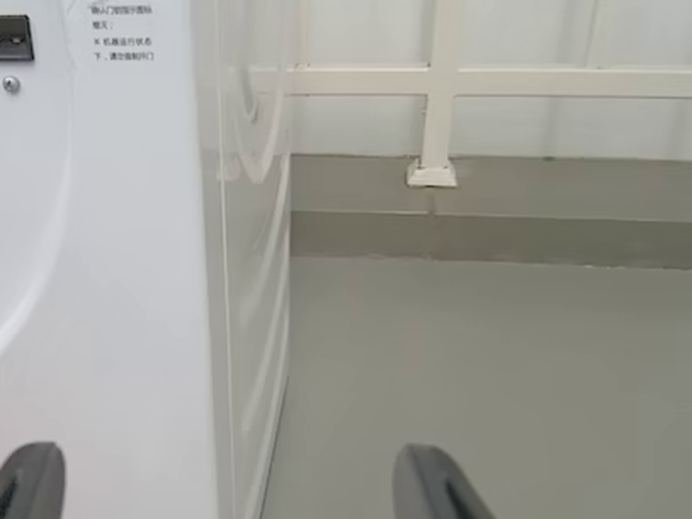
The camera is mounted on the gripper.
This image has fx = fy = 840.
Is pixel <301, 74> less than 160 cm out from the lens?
Yes

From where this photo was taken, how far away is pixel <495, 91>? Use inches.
48.9 in

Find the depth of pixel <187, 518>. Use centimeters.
50.1 cm

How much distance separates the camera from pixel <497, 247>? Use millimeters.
1226 mm

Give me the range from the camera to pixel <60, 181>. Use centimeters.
42.2 cm

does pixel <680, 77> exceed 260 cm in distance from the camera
No

